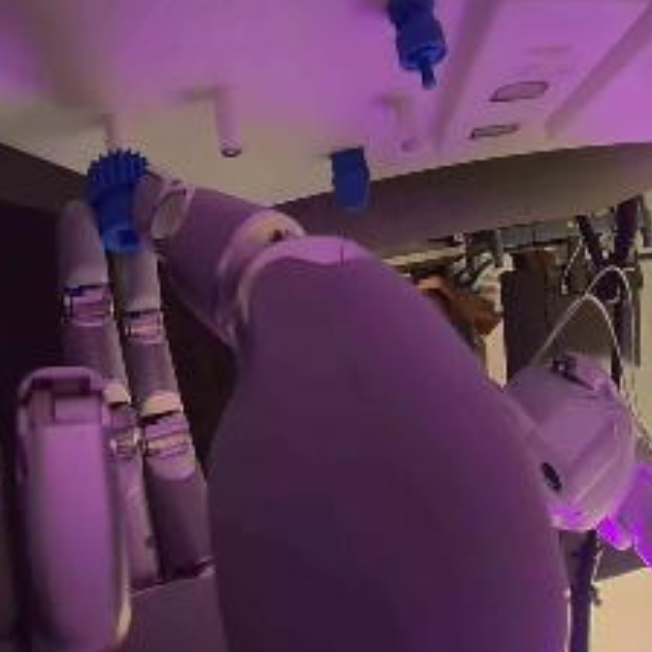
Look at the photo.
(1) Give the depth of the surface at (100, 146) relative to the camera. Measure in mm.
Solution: ~133 millimetres
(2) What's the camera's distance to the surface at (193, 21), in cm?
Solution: ~9.0 centimetres
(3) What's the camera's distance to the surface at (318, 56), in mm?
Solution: ~121 millimetres
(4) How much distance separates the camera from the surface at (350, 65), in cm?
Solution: ~13.0 centimetres
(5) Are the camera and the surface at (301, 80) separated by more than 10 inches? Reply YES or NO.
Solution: NO
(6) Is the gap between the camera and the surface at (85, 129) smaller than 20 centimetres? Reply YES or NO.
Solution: YES
